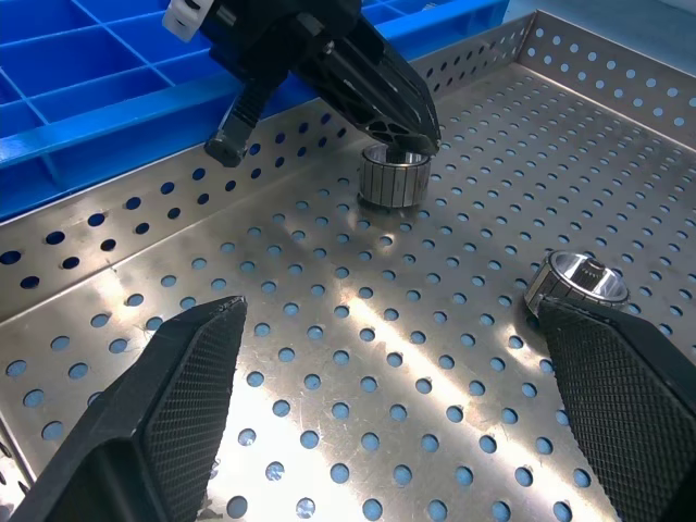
- Now find how far the roller near (393,176) is from the spot at (629,206). (in inches) Round it. Spell it out.
- Six inches.
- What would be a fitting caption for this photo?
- Robot grippers over metal parts in a perforated tray
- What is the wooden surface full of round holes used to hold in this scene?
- The surface is metal, not wood; it holds shiny cylindrical parts.
- Is it more than 7 inches from the camera to the spot at (514,251)? Return a boolean.
- True
- Which is the more distant of the spot at (510,45) and the spot at (194,343)?
- The spot at (510,45).
- Depth-wise, the spot at (414,22) or the roller near (393,176): which comes first?
- The roller near (393,176).
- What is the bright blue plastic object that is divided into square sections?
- It is a compartmented storage bin.
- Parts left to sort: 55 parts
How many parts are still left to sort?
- 55 parts
